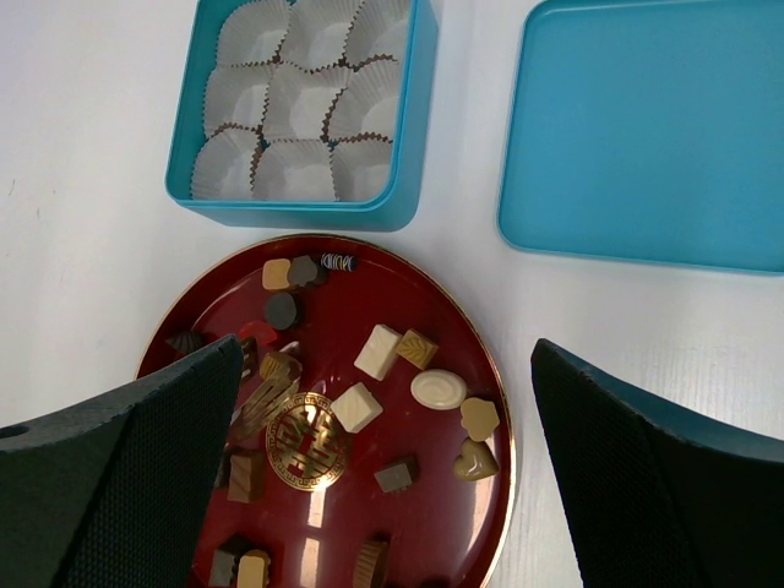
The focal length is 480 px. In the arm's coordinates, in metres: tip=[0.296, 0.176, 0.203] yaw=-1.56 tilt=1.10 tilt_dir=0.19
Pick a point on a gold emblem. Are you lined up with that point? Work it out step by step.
Gold emblem: at (305, 442)
Spot straight below the gripper: (479, 370)
Offset right in the image ≈ -0.129 m
Offset up in the image ≈ -0.052 m
Image right, in the arm's axes = (cos(yaw), sin(yaw)) = (cos(-1.56), sin(-1.56)) = (0.011, -1.000)
Image up, in the arm's axes = (-sin(yaw), cos(yaw)) = (1.000, 0.011)
Move = offset right × image right + offset up × image up = -0.129 × (0.011, -1.000) + (-0.052) × (1.000, 0.011) = (-0.053, 0.128) m
Goal = tip + move = (0.296, 0.176) + (-0.053, 0.128) = (0.243, 0.304) m
Length of the move = √((-0.053)² + 0.128²) = 0.139 m
Lined up (within 0.02 m)? 0.139 ≥ 0.02, so no
